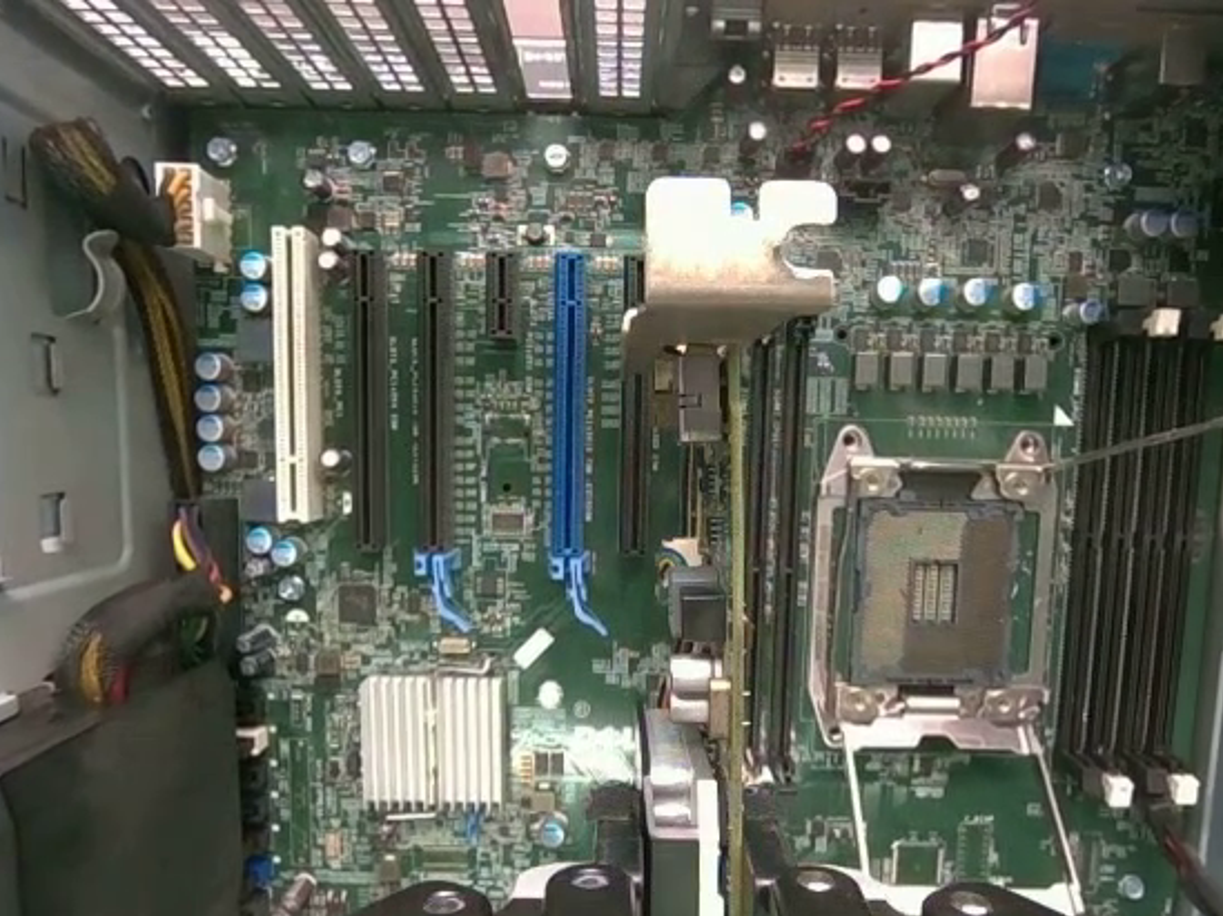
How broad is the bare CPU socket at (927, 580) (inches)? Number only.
3.0
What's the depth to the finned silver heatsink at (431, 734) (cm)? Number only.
28.0
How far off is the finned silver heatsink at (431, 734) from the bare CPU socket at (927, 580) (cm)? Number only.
16.5
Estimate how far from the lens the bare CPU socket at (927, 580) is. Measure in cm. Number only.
27.8
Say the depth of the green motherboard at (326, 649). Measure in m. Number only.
0.279
